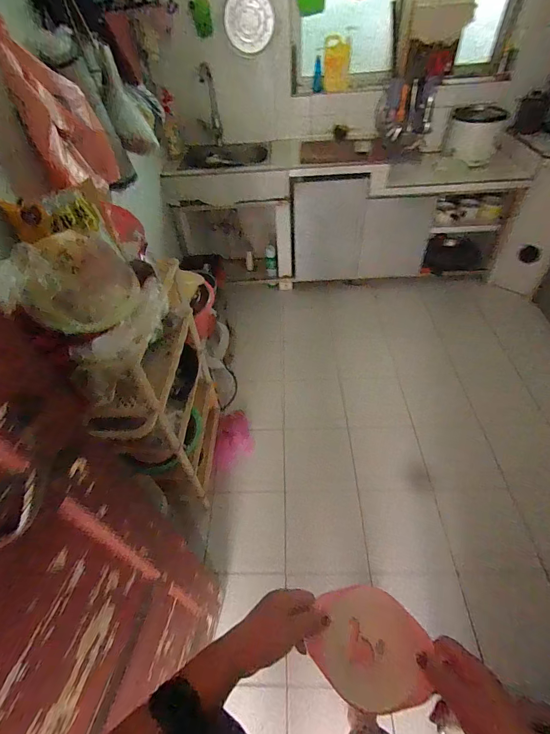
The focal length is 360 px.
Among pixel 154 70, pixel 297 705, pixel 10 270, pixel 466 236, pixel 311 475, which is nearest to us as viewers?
pixel 10 270

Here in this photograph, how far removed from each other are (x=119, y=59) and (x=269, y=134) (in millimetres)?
1089

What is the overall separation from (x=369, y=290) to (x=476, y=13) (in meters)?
1.332

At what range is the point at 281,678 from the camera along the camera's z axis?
1.063 meters

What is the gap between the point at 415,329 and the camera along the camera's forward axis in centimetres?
197.9

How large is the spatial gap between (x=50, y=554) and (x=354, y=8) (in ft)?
7.806

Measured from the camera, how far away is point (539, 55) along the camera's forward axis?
5.745 feet

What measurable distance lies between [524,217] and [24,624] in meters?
2.452

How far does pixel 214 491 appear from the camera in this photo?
4.746 feet

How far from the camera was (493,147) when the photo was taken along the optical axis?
177.6 cm

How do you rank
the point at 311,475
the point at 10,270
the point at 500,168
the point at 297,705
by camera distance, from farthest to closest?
the point at 500,168, the point at 311,475, the point at 297,705, the point at 10,270

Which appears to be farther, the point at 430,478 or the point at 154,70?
the point at 154,70

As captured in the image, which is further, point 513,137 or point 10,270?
point 513,137

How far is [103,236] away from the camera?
3.170ft

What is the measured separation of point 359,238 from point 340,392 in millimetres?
912

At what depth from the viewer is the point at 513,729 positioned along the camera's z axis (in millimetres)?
333

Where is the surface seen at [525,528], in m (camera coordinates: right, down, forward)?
(0.889, 0.572, 1.262)

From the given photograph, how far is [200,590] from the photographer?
0.947 meters

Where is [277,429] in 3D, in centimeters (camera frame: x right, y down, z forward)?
(1.0, 28.4, 161.2)

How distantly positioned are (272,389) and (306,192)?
3.486ft

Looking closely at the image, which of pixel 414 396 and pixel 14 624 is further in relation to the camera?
pixel 414 396

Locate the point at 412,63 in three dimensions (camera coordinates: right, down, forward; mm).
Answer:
(670, -1472, 1724)

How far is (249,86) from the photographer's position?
1874 mm
